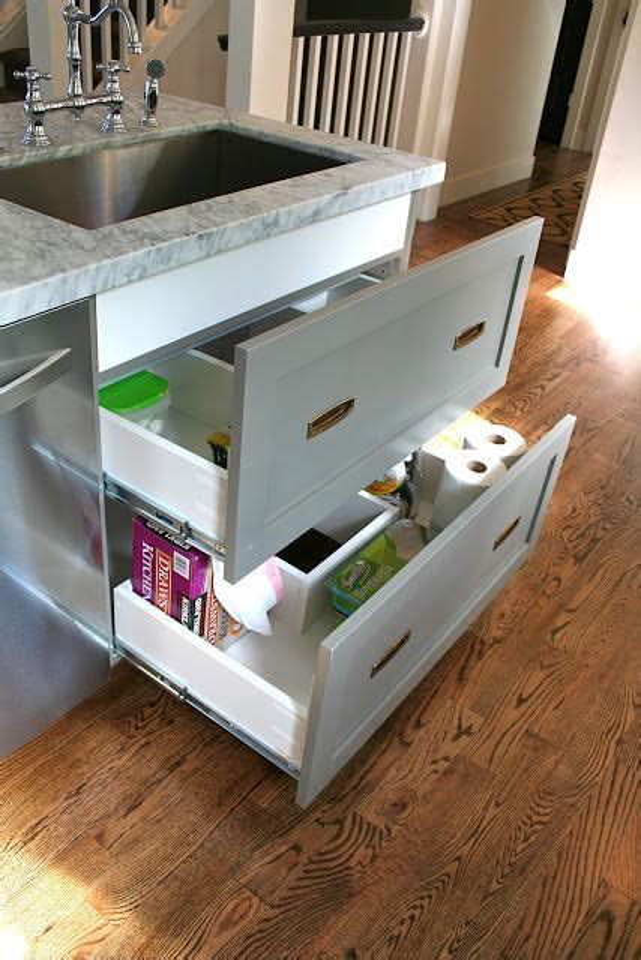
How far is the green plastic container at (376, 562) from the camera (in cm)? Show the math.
Endpoints: (331, 606), (419, 525)
True span ≈ 20.2 cm
Span in pixels = √((419 − 331)² + (606 − 525)²) = 120 px
Focal length ≈ 880 px
Distance = focal length × true span / span in pixels = 880 × 20.2 / 120 = 148.1 cm
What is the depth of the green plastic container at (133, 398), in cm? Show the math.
Endpoints: (99, 389), (165, 419)
True span ≈ 11.9 cm
Span in pixels = √((165 − 99)² + (419 − 389)²) = 72 px
Distance = focal length × true span / span in pixels = 880 × 11.9 / 72 = 145.4 cm
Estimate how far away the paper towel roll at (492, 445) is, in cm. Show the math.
Endpoints: (466, 429), (523, 453)
True span ≈ 12.8 cm
Span in pixels = √((523 − 466)² + (453 − 429)²) = 62 px
Distance = focal length × true span / span in pixels = 880 × 12.8 / 62 = 181.7 cm
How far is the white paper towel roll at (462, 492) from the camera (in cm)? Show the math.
Endpoints: (429, 527), (501, 460)
True span ≈ 18.9 cm
Span in pixels = √((501 − 429)² + (527 − 460)²) = 98 px
Distance = focal length × true span / span in pixels = 880 × 18.9 / 98 = 169.7 cm
